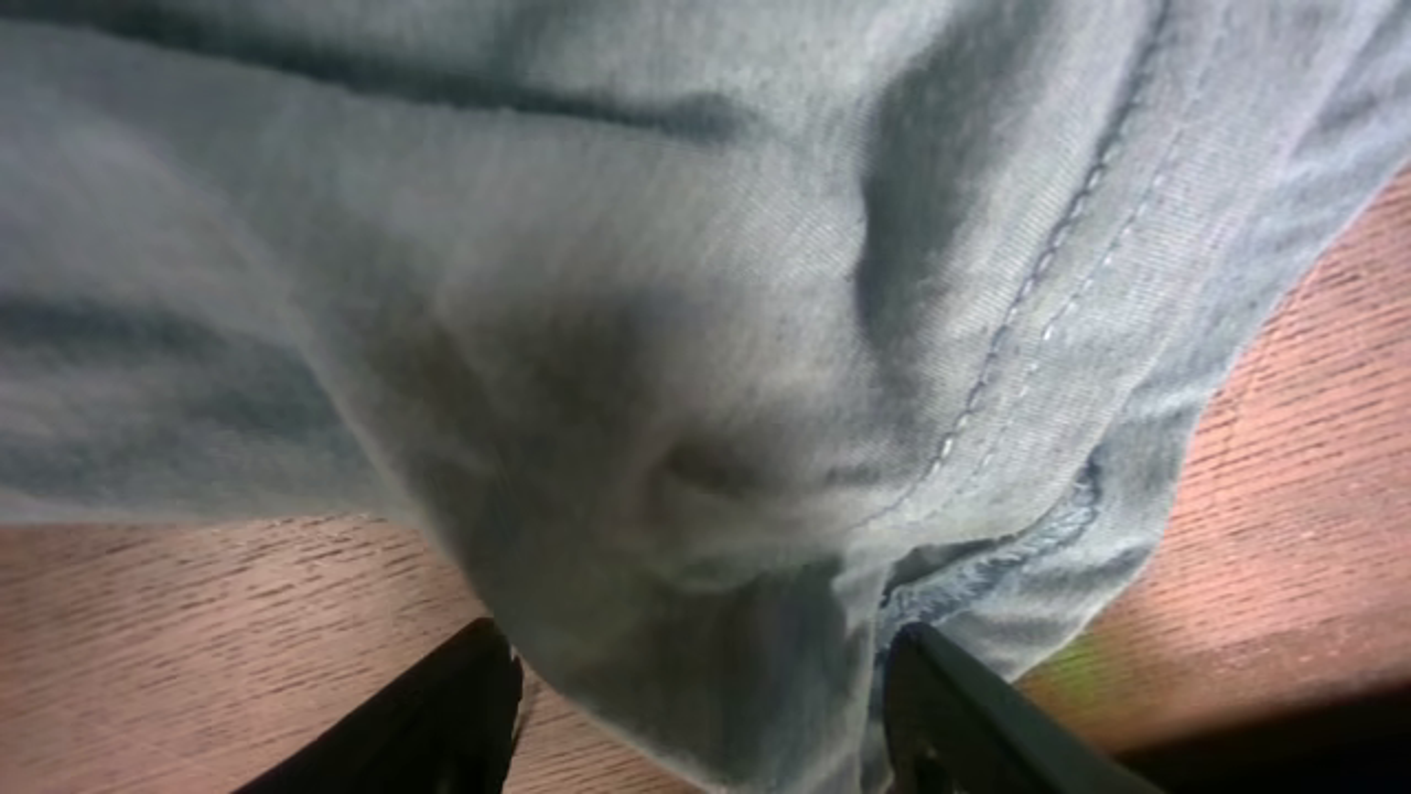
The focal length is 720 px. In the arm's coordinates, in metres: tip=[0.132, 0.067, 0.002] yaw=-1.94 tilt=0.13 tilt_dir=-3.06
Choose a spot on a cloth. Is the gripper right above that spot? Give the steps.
Cloth: pixel (733, 298)
Spot straight below the gripper: (696, 645)
Offset right in the picture ≈ 0.004 m
Offset up in the picture ≈ 0.049 m
Picture right, in the arm's axes = (cos(yaw), sin(yaw)) = (cos(-1.94), sin(-1.94)) = (-0.361, -0.933)
Picture up, in the arm's axes = (-sin(yaw), cos(yaw)) = (0.933, -0.361)
Move = offset right × picture right + offset up × picture up = 0.004 × (-0.361, -0.933) + 0.049 × (0.933, -0.361) = (0.044, -0.021) m
Goal = tip + move = (0.132, 0.067) + (0.044, -0.021) = (0.176, 0.046) m
Length of the move = √(0.044² + (-0.021)²) = 0.049 m
Lined up (within 0.02 m)? 0.049 ≥ 0.02, so no
